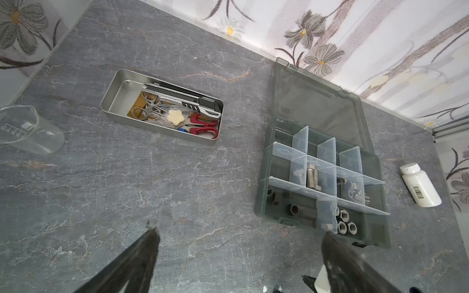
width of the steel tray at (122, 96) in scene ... 9.2cm
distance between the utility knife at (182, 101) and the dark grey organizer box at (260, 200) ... 22.5cm
